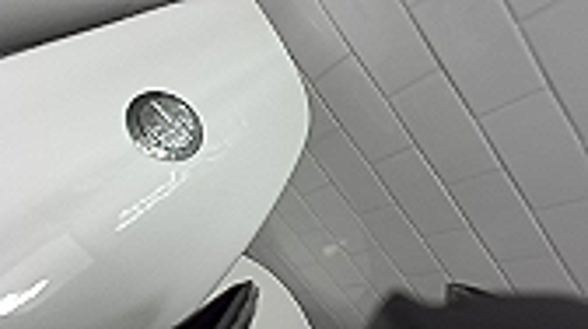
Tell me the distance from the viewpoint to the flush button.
234 millimeters
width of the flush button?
54 millimeters
